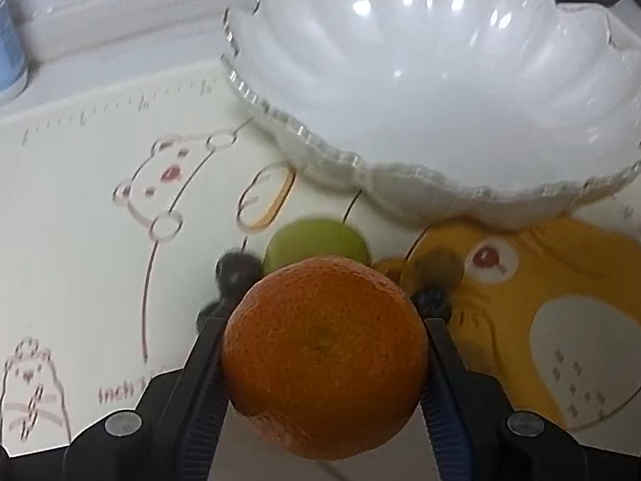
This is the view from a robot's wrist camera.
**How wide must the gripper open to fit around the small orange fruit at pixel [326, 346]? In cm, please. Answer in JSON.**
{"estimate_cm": 4.2}

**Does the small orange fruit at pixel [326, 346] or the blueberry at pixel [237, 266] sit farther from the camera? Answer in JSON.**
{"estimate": "blueberry"}

